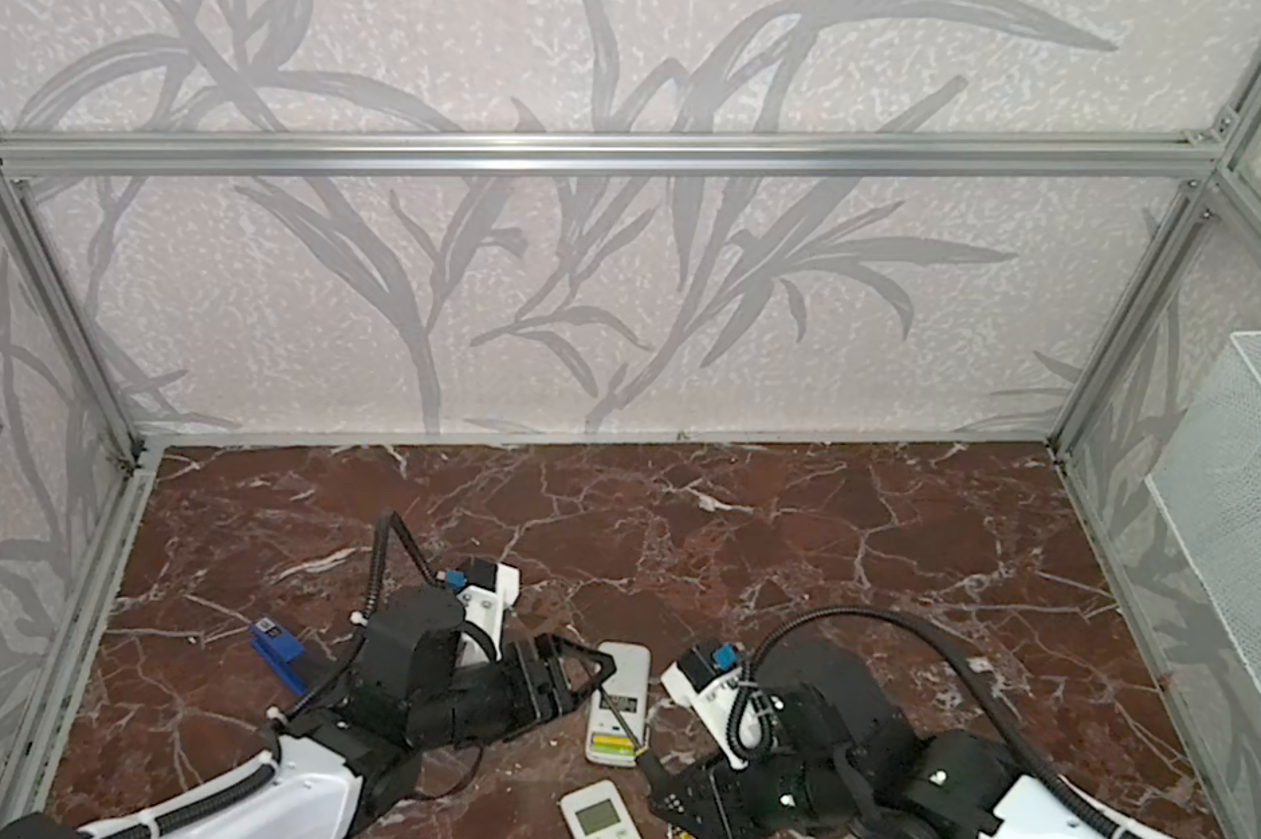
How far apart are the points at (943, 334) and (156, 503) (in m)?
0.968
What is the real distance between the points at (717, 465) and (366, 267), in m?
0.482
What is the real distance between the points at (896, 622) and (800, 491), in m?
0.520
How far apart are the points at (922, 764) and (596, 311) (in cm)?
69.8
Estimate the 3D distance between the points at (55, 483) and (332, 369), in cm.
34.2
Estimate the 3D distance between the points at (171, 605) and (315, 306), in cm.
37.7
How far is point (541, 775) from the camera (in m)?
0.959
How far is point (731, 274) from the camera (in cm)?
111.5
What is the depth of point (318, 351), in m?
1.193
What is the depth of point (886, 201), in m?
1.047
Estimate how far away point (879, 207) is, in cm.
105.2
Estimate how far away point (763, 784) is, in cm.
69.2
